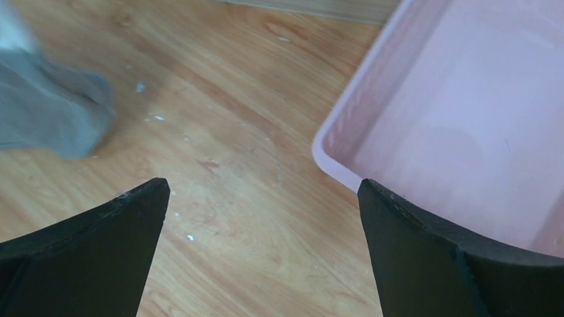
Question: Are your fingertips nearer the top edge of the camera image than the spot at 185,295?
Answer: Yes.

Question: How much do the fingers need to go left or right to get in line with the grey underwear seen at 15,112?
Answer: I'd say 27.1cm left.

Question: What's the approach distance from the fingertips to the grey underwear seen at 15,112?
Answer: Roughly 17.3cm ahead of the tips.

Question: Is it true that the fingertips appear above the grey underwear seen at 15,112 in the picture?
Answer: No.

